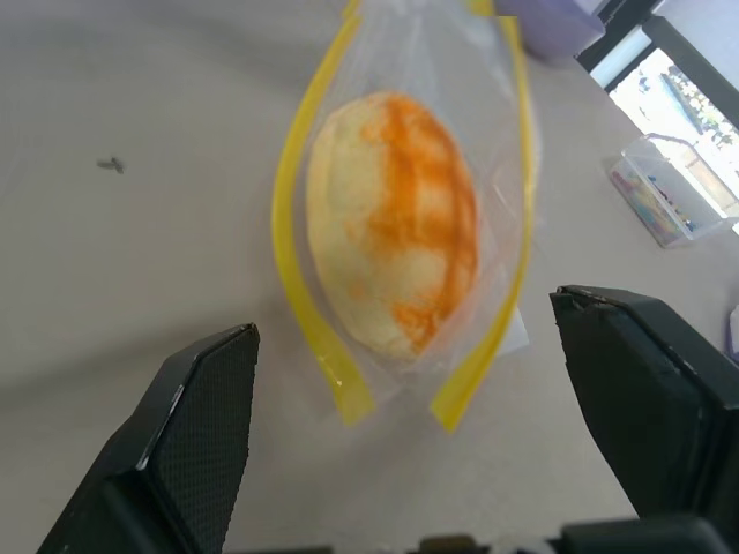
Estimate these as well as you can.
**the depth at the point at column 326, row 300 in cm? Round it.**
17 cm

**Which one is more in the foreground, the snack or the point at column 118, row 155? (Use 'n/a' if it's out of view.)**
the snack

